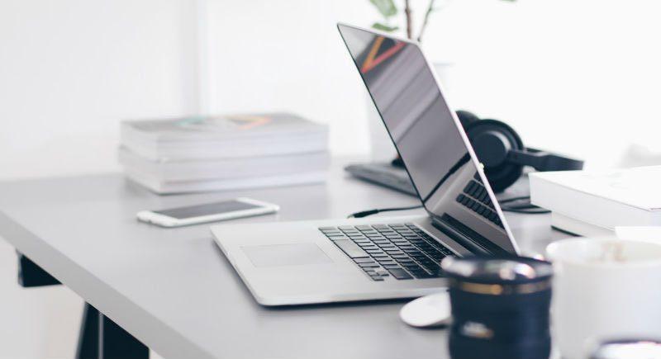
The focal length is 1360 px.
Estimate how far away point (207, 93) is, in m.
1.794
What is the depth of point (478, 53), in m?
2.004
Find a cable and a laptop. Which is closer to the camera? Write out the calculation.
Cable: pixel (381, 210), depth ≈ 134.7 cm
Laptop: pixel (382, 239), depth ≈ 119.0 cm
Compare the depths: 119.0 < 134.7
Closer: laptop
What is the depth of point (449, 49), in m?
1.981
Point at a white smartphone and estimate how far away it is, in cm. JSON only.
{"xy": [207, 213], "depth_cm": 133.7}
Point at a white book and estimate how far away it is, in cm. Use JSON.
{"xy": [224, 166], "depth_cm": 151.1}
